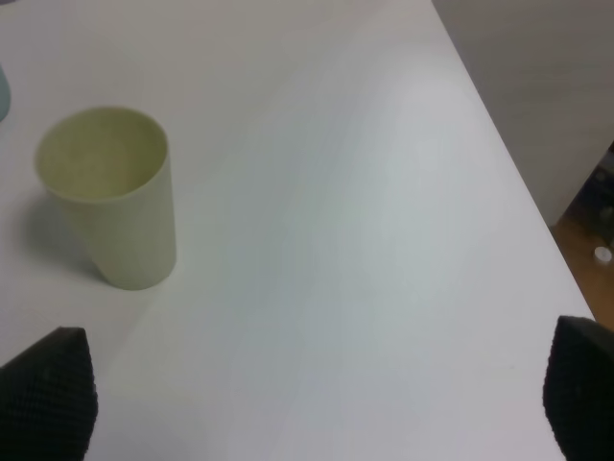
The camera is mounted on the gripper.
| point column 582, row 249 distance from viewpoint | 55 inches. |
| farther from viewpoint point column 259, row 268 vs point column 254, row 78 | Point column 254, row 78. |
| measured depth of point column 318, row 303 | 16 inches. |
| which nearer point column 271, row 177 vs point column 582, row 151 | Point column 271, row 177. |
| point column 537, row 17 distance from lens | 30 inches. |
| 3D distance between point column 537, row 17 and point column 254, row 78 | 17 inches. |
